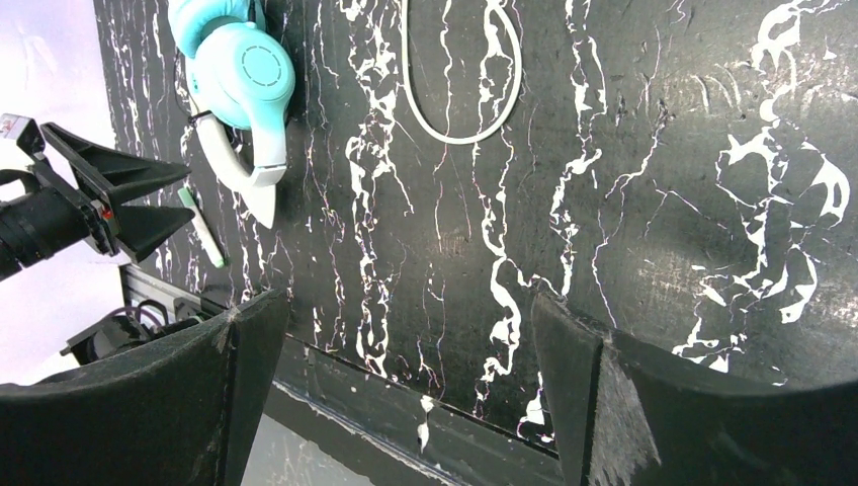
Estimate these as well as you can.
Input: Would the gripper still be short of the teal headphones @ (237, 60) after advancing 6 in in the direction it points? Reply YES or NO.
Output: YES
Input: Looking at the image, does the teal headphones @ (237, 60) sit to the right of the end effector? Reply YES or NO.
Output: NO
